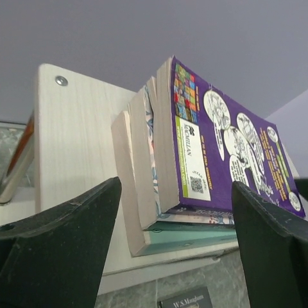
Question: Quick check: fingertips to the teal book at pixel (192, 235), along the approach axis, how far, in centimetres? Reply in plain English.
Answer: Approx. 0.6 centimetres.

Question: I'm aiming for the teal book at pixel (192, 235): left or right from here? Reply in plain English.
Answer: Right.

